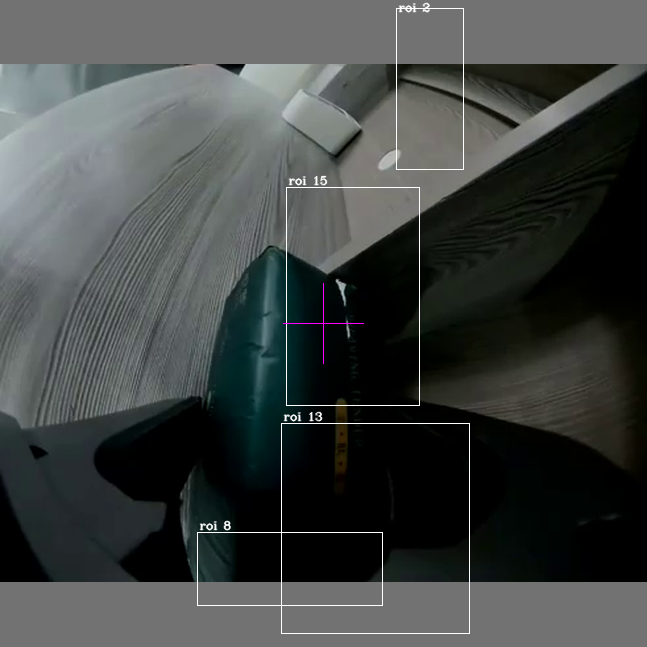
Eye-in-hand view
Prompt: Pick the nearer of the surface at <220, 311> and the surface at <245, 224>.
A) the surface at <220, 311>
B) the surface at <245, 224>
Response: A)

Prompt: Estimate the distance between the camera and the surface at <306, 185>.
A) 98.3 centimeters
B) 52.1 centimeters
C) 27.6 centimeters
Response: C)

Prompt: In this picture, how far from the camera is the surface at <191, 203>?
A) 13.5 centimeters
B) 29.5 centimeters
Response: A)

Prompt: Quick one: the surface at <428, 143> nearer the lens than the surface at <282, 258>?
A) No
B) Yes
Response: A)

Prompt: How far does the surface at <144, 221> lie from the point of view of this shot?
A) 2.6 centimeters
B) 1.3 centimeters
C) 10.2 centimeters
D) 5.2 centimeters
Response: C)

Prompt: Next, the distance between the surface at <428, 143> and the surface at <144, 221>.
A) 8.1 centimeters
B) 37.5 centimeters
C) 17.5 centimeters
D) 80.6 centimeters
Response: B)

